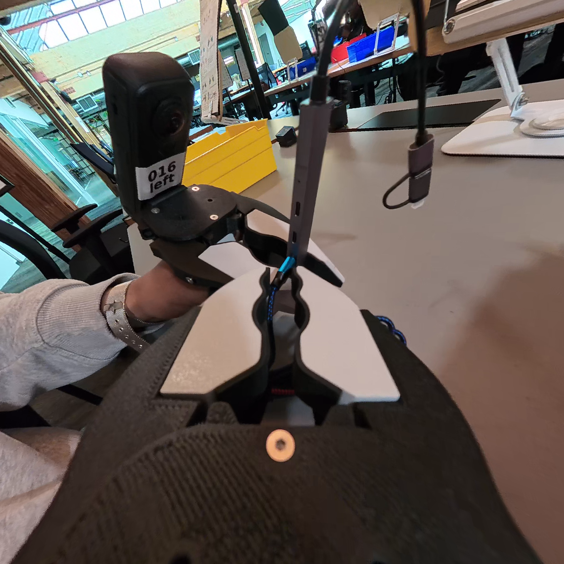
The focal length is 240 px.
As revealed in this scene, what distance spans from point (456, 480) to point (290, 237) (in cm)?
11.8

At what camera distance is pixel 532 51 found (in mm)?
2372

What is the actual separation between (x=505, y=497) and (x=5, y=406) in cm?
41.1

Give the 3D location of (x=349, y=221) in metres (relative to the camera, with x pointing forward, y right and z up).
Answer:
(0.312, 0.089, 0.080)

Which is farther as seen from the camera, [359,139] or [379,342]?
[359,139]

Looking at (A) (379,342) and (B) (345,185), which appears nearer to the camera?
(A) (379,342)

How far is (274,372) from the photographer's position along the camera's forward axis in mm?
195

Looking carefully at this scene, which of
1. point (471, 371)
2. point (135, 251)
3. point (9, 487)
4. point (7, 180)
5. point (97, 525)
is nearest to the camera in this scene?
point (97, 525)

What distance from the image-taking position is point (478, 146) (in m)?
0.330

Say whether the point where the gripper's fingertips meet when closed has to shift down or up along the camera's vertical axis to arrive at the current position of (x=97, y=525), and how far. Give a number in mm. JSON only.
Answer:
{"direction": "down", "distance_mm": 48}

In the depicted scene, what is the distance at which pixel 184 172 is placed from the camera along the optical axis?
44.5 cm

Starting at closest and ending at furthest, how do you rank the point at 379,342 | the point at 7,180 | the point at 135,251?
the point at 379,342, the point at 135,251, the point at 7,180

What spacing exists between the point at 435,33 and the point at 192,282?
0.406 m

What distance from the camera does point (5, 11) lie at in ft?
11.646

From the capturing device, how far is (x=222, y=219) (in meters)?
0.178

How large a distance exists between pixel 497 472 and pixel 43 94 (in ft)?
22.366

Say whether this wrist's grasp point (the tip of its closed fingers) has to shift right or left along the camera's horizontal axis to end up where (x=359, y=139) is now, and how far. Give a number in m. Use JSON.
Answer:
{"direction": "right", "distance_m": 0.173}

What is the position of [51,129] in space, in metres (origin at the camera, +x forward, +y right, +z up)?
(4.912, -4.784, 3.156)

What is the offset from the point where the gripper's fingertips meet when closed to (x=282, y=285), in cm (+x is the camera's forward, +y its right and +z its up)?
(0.4, 0.1, -1.0)

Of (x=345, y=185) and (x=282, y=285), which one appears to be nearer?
(x=282, y=285)

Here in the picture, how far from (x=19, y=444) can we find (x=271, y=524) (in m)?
0.283

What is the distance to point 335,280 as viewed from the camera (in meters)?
0.168

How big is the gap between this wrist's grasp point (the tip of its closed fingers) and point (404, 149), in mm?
408

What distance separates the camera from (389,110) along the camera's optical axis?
0.596m

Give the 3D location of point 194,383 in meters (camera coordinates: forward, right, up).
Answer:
(0.067, -0.025, -0.029)

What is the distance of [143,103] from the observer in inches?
4.70

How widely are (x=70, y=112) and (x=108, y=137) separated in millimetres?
1108
